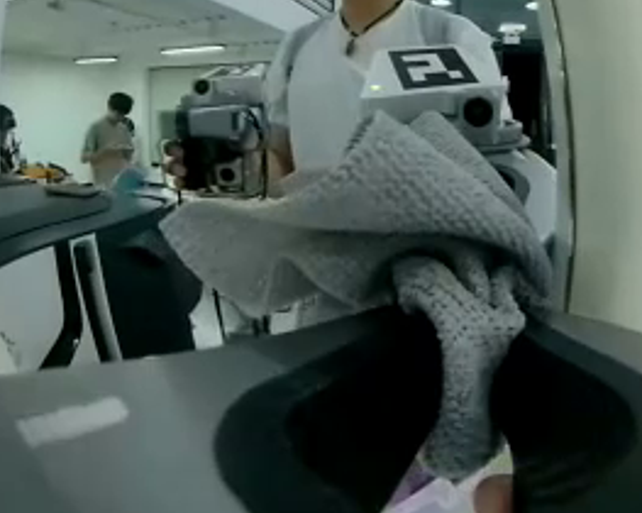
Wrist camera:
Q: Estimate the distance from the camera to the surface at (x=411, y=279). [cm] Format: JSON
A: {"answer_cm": 9.4}
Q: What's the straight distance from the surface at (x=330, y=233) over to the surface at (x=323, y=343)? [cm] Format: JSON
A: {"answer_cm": 3.3}
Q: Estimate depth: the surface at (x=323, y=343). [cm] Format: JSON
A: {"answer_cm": 8.7}
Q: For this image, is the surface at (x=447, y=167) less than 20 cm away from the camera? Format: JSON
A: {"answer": true}
